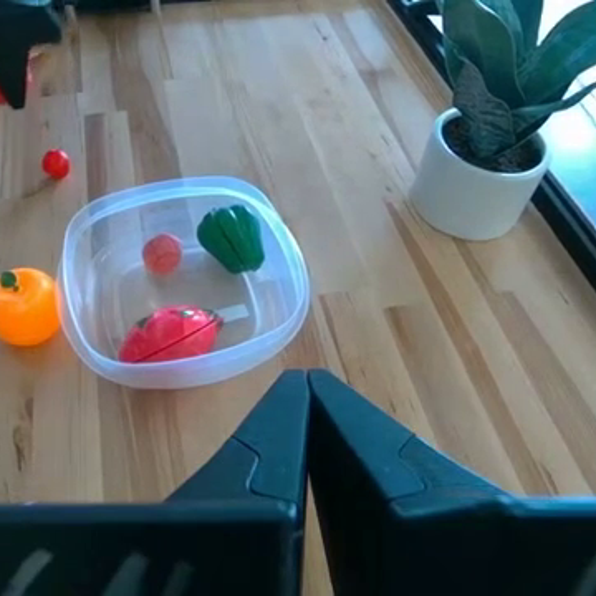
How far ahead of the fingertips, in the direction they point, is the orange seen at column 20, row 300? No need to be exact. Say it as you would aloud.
twenty-five centimetres
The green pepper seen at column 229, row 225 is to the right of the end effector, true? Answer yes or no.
no
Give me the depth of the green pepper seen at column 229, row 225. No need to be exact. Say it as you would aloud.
forty-two centimetres
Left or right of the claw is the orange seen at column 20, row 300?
left
